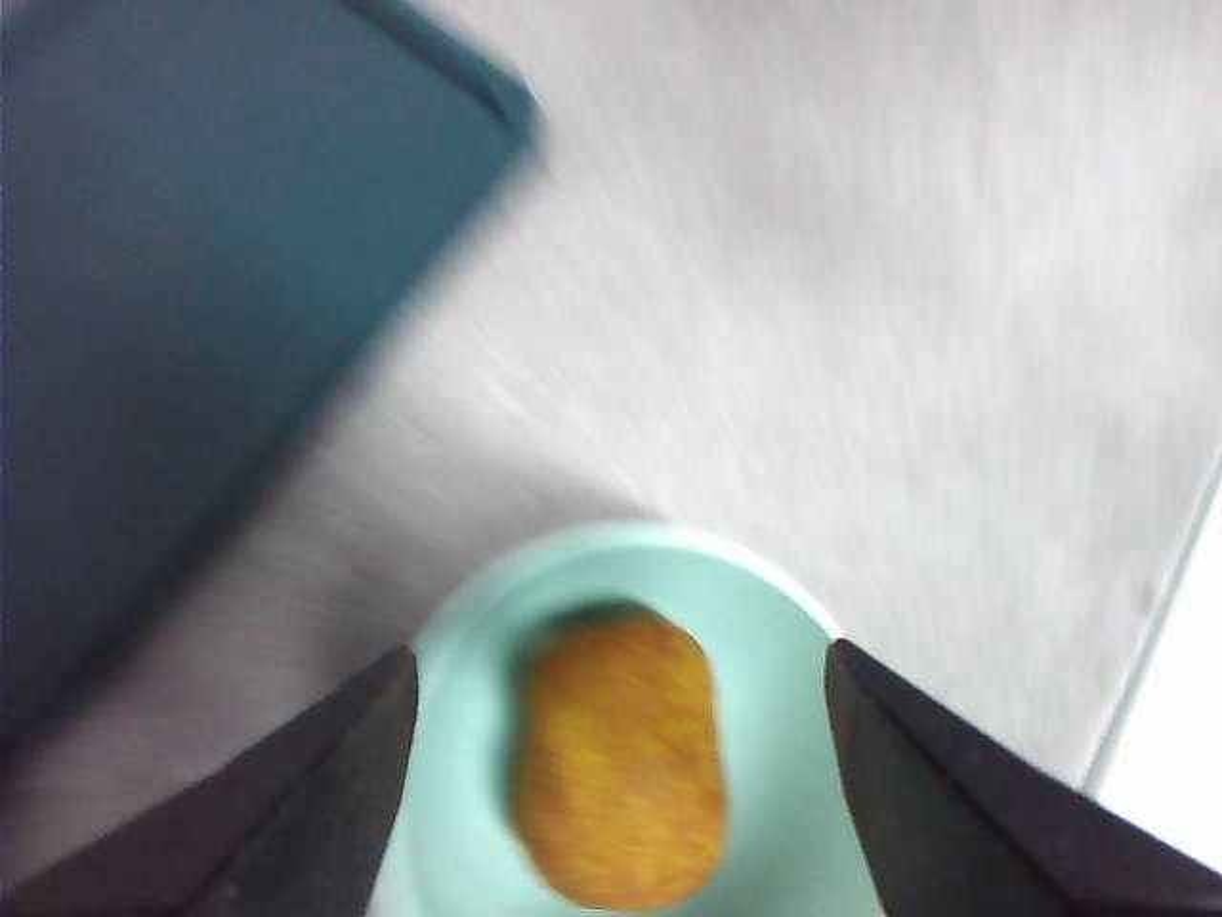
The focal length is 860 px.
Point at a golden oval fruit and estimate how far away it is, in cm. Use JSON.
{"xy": [621, 755], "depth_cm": 20.2}
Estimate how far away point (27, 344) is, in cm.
24.7
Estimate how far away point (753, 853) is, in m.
0.231
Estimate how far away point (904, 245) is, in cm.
31.5
